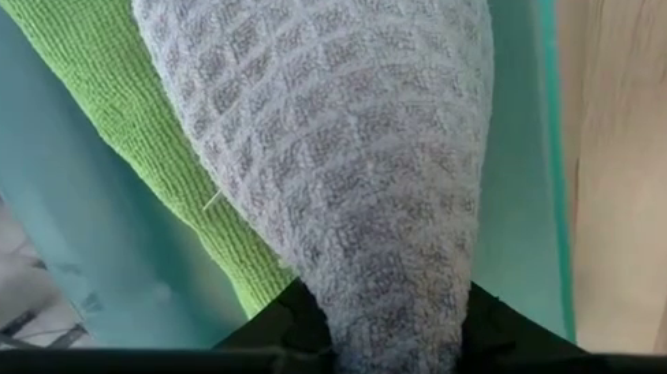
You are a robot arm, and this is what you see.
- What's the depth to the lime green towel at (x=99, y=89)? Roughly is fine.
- 5 inches.
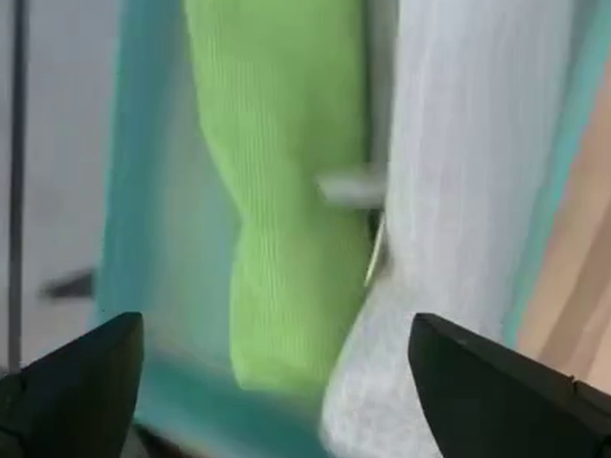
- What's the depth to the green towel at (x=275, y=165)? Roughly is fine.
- 9 inches.
